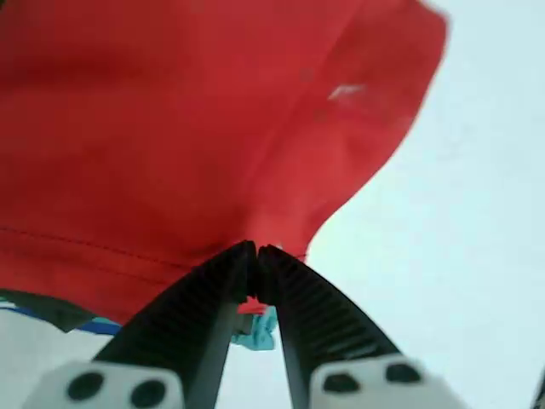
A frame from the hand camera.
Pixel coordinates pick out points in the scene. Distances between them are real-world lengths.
From the spot at pixel <489, 100> to the spot at pixel <528, 270> it is 14.1 centimetres.
From the spot at pixel <392, 308> to the spot at pixel <260, 344> it is 13.6 centimetres.
From the spot at pixel <507, 132> to the spot at pixel <325, 303> it is 24.5 centimetres.
Measured from the camera, the spot at pixel <260, 344> is 18.0 centimetres away.
The camera's distance to the spot at pixel <392, 308> comes out to 28.1 centimetres.
Measured from the camera, the farther of the spot at pixel <507, 132> and the spot at pixel <325, 303> is the spot at pixel <507, 132>.
